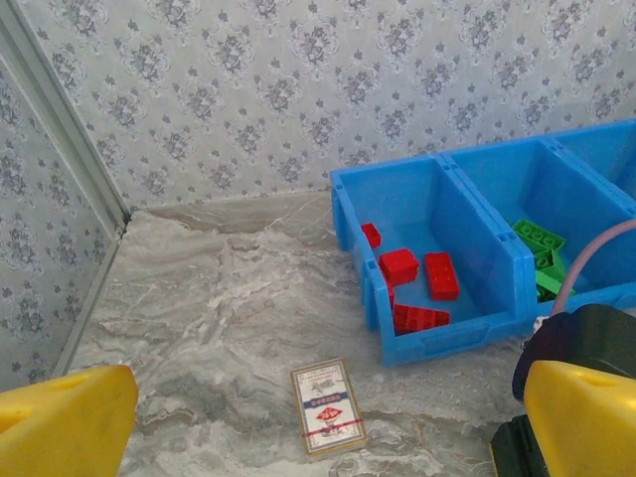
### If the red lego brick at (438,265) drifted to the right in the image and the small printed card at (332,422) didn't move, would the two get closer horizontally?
no

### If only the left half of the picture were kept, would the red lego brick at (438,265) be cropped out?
yes

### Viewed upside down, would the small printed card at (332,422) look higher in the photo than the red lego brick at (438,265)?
yes

